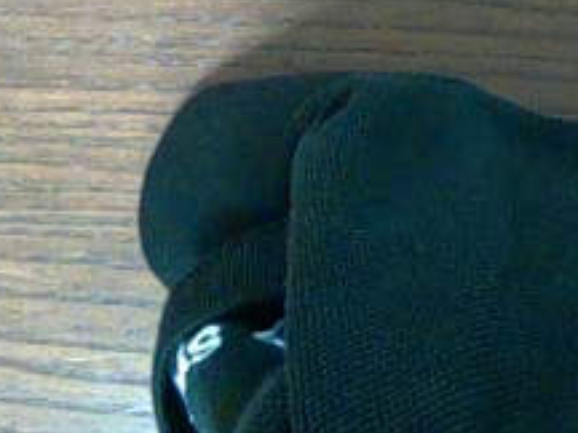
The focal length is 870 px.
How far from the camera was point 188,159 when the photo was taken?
231 millimetres

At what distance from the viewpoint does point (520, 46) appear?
22.8cm

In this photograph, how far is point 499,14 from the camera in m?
0.229

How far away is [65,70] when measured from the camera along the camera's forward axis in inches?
9.49

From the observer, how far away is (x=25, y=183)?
0.797 feet

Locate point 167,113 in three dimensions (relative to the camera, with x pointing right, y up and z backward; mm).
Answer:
(-31, 27, -238)

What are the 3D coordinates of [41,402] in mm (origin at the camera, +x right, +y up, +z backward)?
(-68, -52, -244)

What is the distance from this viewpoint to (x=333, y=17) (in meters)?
0.233

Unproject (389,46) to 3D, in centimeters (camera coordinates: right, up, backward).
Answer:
(2.7, 4.4, -23.2)

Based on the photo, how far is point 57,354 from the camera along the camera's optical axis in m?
0.243

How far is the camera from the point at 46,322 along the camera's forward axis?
24.3 cm

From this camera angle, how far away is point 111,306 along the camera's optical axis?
0.791 ft
